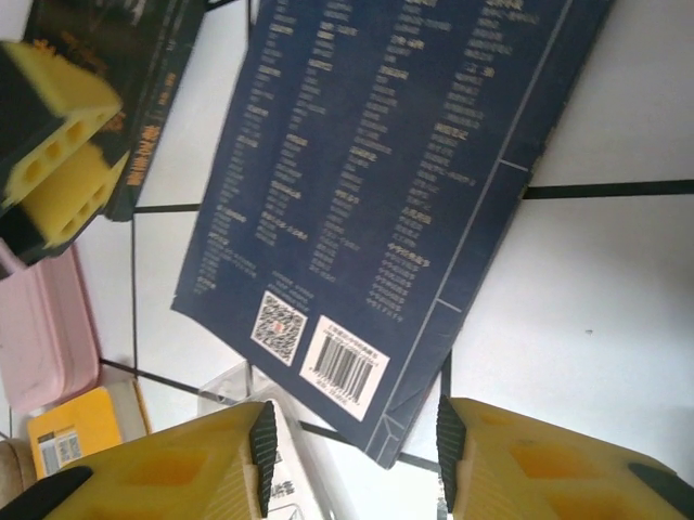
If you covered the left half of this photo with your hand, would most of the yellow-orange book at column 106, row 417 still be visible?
no
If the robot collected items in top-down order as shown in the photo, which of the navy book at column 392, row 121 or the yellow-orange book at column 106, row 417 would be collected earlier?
the navy book
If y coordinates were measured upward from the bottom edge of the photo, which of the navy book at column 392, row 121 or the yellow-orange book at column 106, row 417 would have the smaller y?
the yellow-orange book
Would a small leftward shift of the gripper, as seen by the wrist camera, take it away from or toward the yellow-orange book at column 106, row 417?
toward
